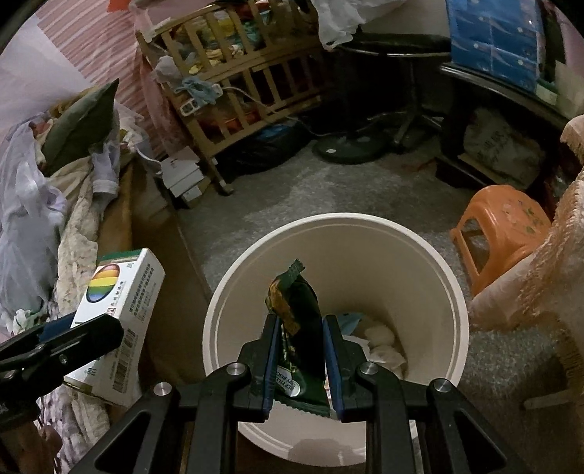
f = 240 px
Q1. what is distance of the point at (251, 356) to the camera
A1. 3.3 inches

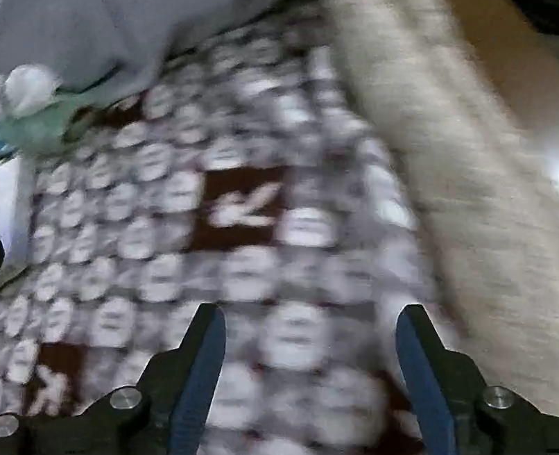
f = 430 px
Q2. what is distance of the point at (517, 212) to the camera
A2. 5.0 inches

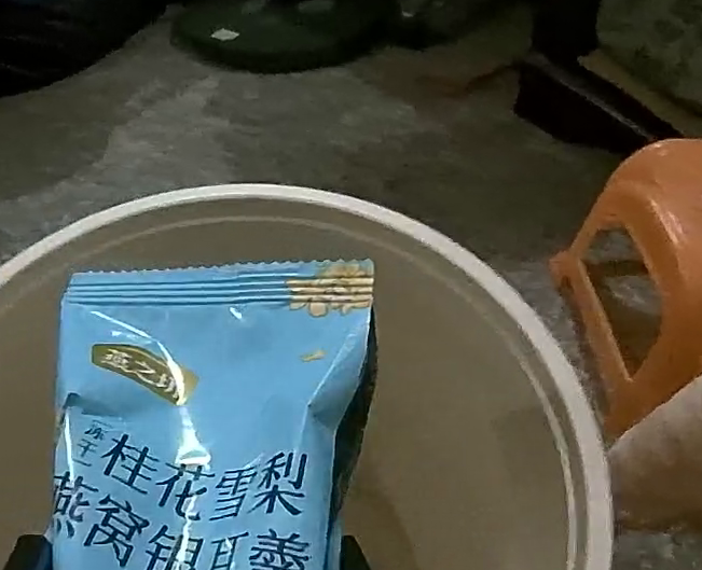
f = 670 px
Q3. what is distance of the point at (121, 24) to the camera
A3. 39.6 inches

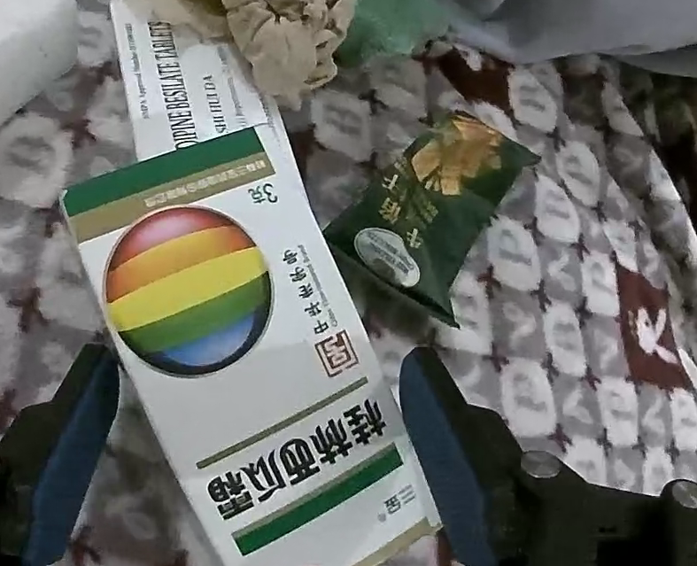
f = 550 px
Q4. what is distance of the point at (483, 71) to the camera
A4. 8.7 inches

